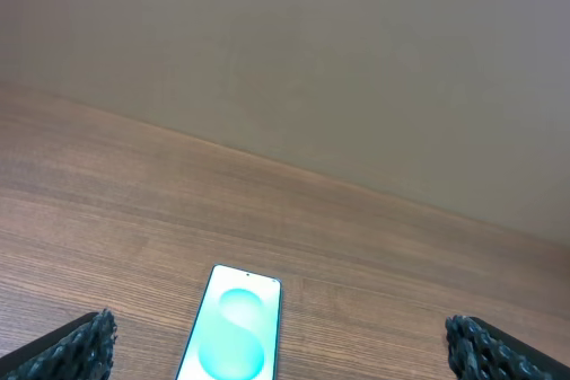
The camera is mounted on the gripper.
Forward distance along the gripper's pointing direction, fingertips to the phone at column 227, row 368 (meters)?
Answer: 0.114 meters
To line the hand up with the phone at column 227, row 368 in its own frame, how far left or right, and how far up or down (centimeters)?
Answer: 4.3 centimeters left, 15.1 centimeters down
